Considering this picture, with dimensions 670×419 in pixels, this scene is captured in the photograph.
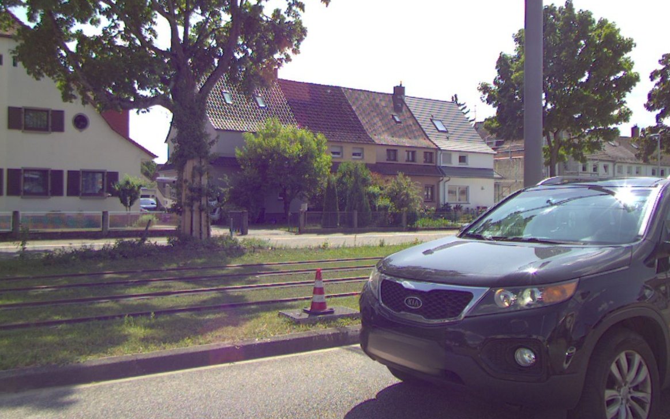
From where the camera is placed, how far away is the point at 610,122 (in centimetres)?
2599

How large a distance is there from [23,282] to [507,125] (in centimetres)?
2208

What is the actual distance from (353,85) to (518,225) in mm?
42616

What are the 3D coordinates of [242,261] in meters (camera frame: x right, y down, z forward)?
(-2.17, 1.17, 13.17)

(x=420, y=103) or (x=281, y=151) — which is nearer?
(x=281, y=151)

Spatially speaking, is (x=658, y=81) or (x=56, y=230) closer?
(x=56, y=230)

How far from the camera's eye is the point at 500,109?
81.4 feet

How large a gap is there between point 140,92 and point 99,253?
484cm

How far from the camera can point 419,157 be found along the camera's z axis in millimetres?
45454

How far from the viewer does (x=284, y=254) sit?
568 inches

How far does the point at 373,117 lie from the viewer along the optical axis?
45.2 m

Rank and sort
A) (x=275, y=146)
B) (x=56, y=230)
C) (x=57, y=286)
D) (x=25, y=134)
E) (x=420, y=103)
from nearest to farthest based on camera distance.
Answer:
(x=57, y=286), (x=56, y=230), (x=25, y=134), (x=275, y=146), (x=420, y=103)

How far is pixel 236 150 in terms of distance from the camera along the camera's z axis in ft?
108

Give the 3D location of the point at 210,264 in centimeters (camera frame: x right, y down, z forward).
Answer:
(-280, 117, 1254)

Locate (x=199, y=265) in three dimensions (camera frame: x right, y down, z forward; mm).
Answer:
(-2971, 1181, 12282)

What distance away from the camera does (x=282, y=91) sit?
41.7 metres

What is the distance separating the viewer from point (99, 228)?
70.5ft

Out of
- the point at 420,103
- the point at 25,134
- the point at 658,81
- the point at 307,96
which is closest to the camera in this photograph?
the point at 25,134

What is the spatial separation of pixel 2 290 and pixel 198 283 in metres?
3.16

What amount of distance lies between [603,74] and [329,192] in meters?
12.9

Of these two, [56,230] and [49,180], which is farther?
[49,180]

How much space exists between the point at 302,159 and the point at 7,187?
16063mm

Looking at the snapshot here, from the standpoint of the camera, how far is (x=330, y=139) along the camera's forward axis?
132 feet
